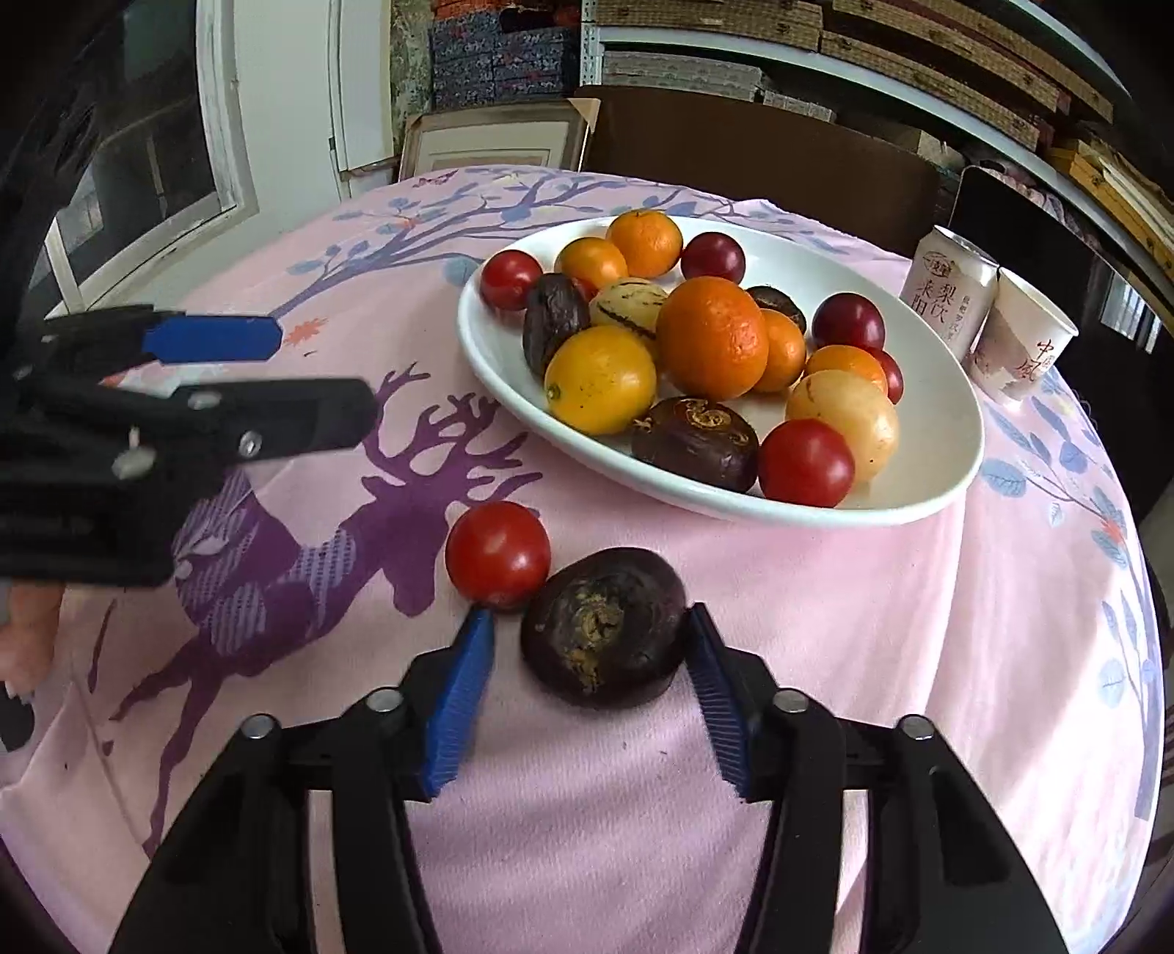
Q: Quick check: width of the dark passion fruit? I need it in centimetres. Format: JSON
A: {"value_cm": 4.2}
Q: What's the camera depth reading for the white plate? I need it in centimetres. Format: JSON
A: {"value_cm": 14.6}
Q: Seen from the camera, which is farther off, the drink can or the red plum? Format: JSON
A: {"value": "drink can"}
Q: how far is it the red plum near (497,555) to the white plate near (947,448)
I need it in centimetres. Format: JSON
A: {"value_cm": 18.2}
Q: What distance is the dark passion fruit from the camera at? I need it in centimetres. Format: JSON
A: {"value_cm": 10.8}
